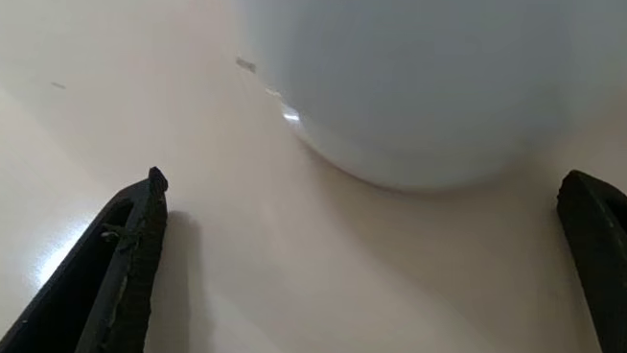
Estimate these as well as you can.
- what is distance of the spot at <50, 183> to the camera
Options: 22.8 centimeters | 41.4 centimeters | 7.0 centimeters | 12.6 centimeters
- 12.6 centimeters
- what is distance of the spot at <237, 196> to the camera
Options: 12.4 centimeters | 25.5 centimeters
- 12.4 centimeters
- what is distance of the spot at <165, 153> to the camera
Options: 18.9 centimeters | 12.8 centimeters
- 12.8 centimeters
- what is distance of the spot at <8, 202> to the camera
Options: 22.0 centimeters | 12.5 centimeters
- 12.5 centimeters
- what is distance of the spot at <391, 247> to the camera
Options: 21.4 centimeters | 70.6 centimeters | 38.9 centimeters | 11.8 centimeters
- 11.8 centimeters
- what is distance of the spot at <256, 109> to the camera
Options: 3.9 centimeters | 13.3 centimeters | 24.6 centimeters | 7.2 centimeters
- 13.3 centimeters
